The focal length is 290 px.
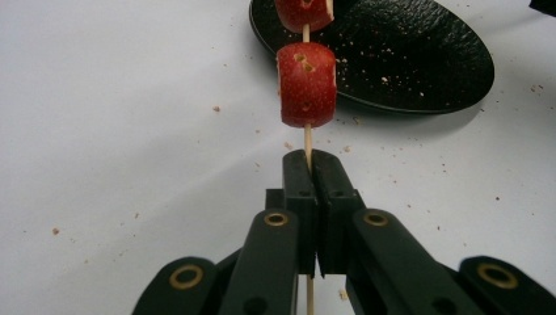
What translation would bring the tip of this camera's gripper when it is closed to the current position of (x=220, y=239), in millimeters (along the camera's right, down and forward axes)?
(-38, 33, 26)

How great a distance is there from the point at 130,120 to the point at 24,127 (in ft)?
0.183

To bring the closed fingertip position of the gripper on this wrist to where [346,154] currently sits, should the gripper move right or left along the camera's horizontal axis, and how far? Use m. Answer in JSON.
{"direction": "right", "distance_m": 0.034}

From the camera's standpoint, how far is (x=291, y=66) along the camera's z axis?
0.265ft

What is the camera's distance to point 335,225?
0.076 metres

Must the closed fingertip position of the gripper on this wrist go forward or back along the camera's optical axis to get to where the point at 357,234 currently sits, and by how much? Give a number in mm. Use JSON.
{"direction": "back", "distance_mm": 47}

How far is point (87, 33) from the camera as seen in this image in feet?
0.712

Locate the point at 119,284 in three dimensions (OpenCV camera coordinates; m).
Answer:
(-0.068, 0.054, 0.122)

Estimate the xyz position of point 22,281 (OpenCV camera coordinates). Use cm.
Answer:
(-10.6, 5.1, 11.8)

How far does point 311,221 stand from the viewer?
0.258 ft

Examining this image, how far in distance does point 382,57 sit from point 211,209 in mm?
190

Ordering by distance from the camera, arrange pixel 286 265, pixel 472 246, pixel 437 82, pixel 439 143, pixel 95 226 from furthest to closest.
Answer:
pixel 437 82 > pixel 439 143 > pixel 472 246 > pixel 95 226 > pixel 286 265

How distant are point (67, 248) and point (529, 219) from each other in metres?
0.252

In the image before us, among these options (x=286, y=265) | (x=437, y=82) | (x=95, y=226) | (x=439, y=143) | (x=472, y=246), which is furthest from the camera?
(x=437, y=82)

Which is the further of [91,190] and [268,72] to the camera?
[268,72]

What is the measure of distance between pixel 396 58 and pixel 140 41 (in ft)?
0.687

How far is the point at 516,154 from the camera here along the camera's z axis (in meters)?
0.205

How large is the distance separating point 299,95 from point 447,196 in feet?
0.460

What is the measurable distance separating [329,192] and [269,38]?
0.166m

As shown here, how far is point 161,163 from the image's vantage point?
0.160 meters

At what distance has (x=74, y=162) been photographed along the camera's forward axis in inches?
6.00

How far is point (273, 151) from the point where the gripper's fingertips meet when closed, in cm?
6.4

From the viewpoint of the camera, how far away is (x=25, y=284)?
4.61 inches

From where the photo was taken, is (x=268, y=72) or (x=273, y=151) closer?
(x=273, y=151)

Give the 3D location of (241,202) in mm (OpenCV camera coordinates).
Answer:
(-19, 24, 152)

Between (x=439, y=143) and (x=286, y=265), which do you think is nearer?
(x=286, y=265)

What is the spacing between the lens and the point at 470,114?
22.5 cm
